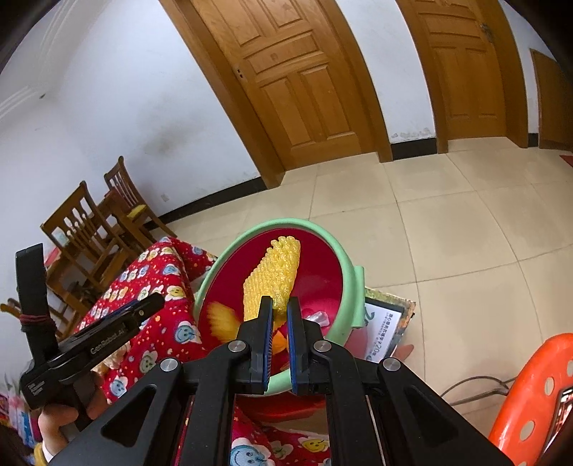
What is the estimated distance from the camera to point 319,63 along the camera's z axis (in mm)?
1107

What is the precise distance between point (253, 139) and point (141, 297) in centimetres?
141.0

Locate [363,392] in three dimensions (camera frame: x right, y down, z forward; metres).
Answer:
(0.025, 0.045, 0.054)

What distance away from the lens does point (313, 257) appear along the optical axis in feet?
1.15

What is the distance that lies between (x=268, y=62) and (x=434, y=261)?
158.4 cm

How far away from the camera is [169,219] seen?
2259 millimetres

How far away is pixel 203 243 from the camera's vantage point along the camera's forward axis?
5.210 feet

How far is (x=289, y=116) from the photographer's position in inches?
57.74

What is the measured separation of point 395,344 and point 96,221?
1.59m

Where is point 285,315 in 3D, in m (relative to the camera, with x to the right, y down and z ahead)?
(0.002, 0.039, 0.118)

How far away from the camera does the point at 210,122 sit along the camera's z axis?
1.39 metres

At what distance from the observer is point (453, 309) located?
0.55 m

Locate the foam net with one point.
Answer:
(276, 272)

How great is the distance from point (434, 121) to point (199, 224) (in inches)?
78.70

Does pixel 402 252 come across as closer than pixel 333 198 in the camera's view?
Yes

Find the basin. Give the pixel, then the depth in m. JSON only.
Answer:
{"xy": [321, 233], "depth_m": 0.278}

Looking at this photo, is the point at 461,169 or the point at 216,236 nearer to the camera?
the point at 461,169

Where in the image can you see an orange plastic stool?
(537, 387)

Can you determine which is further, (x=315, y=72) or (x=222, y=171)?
(x=222, y=171)

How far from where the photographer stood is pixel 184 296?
0.30 meters
